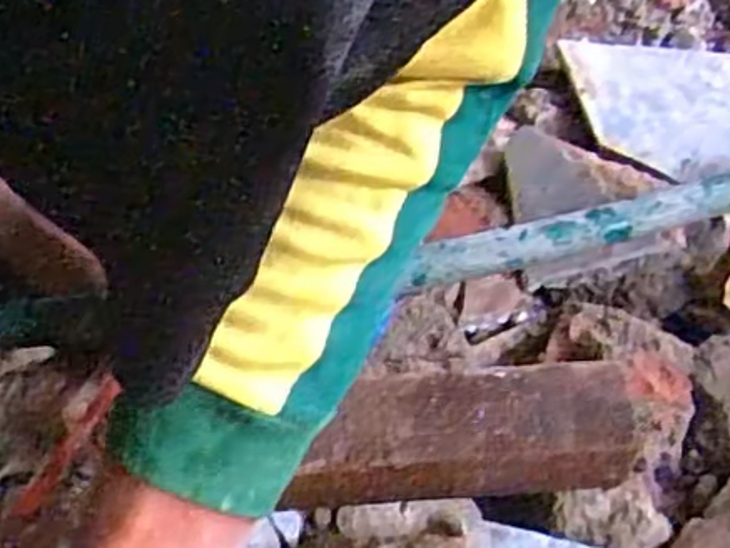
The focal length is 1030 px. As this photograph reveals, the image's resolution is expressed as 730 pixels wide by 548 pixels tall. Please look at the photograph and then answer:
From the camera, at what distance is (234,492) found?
0.339m

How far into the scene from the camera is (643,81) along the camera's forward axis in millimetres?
623

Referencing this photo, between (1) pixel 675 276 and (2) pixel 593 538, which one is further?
(1) pixel 675 276

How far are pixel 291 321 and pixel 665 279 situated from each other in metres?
0.239

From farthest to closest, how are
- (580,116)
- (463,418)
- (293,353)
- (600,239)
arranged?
(580,116), (600,239), (463,418), (293,353)

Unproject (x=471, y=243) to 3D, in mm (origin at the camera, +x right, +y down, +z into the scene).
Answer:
(47, -13, 448)

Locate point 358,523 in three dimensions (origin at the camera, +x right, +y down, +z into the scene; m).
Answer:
(-0.003, 0.108, 0.444)

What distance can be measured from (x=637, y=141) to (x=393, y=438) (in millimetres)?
255

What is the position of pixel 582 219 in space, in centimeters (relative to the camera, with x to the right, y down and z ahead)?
(9.9, -2.5, 46.7)

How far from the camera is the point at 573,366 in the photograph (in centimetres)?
42.9

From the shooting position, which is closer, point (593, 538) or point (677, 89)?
point (593, 538)

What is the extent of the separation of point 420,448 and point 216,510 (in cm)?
10.1

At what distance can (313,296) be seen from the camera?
13.10 inches

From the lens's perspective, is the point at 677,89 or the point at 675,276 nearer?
the point at 675,276

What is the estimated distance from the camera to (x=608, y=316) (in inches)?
19.20

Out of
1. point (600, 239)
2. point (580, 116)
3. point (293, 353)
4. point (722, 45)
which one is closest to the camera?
point (293, 353)

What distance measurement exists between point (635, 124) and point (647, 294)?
0.424 feet

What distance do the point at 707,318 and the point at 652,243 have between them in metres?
0.045

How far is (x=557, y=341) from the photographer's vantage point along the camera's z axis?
0.483 m

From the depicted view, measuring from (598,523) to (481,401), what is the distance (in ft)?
0.233

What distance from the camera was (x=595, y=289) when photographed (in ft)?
1.670

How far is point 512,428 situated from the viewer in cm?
42.0

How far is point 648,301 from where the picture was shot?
0.499m
